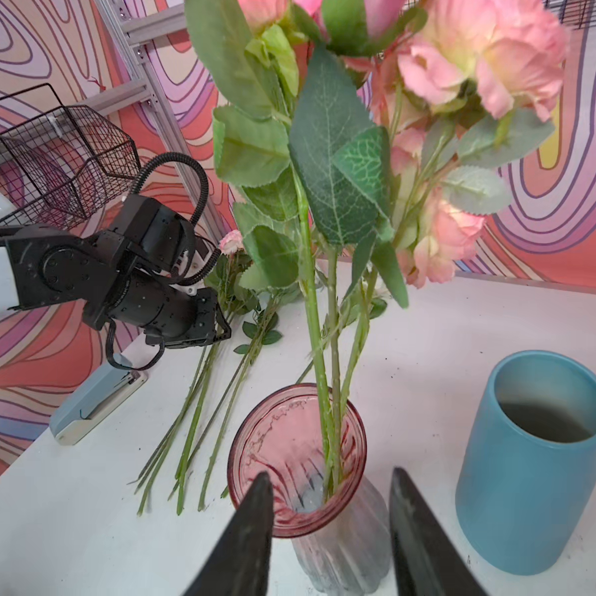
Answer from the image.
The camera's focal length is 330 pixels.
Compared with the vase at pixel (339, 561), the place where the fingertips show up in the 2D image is higher.
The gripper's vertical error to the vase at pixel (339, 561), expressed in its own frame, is 9 in down.
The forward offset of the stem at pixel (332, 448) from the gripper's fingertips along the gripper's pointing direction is 4 in.
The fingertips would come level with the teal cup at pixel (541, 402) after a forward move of 5 in.
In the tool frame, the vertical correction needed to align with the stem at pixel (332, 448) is 4 in down.
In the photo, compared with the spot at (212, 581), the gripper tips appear higher.
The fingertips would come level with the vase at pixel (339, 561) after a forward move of 4 in.
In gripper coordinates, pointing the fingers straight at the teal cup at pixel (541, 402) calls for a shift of 7 in right and 4 in down.
